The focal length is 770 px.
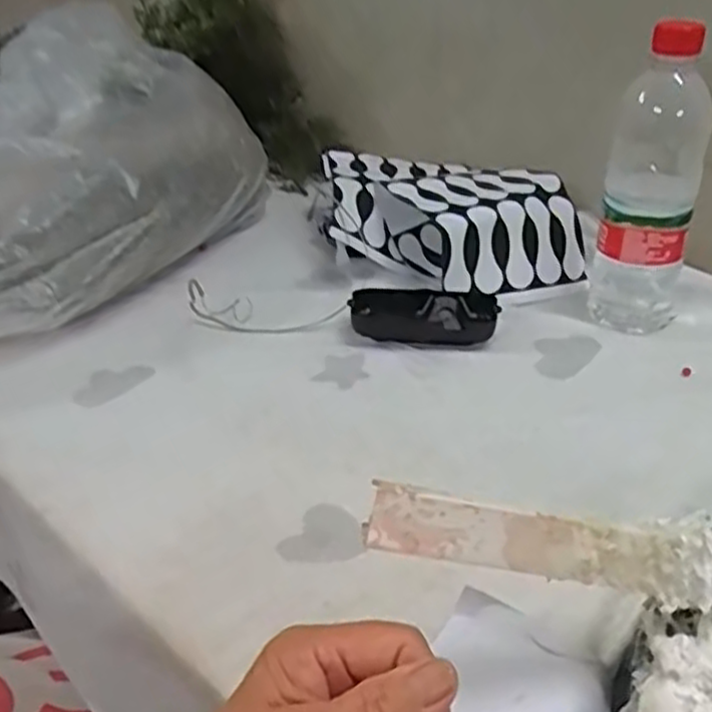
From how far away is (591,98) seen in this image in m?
0.678

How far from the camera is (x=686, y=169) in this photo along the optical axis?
1.772 ft

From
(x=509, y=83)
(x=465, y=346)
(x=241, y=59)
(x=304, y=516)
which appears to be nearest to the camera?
(x=304, y=516)

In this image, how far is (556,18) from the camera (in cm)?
69.1

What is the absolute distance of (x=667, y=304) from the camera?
62.2cm

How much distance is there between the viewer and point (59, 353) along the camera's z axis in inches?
22.22

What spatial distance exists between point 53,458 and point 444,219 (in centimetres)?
33.3

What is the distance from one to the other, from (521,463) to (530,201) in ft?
0.888

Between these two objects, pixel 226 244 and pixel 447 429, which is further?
pixel 226 244

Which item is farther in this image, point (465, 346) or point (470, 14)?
point (470, 14)

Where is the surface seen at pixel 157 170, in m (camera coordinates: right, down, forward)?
(-0.158, -0.148, 0.614)

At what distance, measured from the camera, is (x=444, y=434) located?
48.9 centimetres

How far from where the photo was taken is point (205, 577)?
1.301ft

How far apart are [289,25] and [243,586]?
2.571ft

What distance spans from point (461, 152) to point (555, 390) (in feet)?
1.300

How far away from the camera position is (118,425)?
503 millimetres

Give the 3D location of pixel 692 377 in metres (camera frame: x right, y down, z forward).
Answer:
(0.237, 0.015, 0.537)

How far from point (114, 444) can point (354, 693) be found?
28.0 centimetres

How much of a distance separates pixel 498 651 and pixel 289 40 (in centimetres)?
84.3

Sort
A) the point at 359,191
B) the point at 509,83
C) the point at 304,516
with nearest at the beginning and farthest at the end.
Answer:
the point at 304,516 → the point at 359,191 → the point at 509,83

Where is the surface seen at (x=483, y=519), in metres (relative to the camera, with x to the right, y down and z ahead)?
(0.049, 0.063, 0.297)

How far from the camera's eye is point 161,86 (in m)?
0.776

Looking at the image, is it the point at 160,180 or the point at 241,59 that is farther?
the point at 241,59
